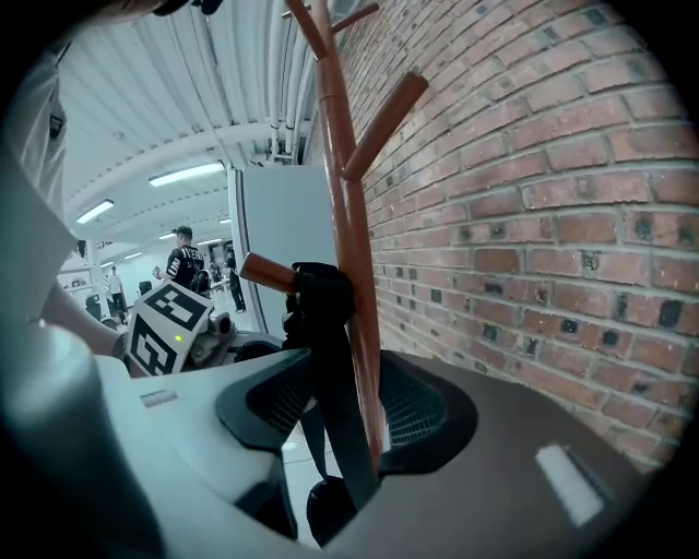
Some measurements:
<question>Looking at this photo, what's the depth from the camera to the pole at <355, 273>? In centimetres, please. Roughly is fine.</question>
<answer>I'd estimate 12 centimetres.</answer>
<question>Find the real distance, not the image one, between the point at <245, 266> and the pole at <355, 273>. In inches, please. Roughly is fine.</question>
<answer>Just about 3 inches.</answer>
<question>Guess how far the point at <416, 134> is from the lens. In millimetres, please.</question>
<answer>The point at <416, 134> sits about 377 millimetres away.</answer>
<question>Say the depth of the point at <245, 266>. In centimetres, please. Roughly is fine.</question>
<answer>I'd say 9 centimetres.</answer>
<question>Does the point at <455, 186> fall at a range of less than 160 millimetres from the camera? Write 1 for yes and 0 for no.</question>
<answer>0</answer>
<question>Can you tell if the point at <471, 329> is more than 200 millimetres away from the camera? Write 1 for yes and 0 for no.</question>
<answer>1</answer>
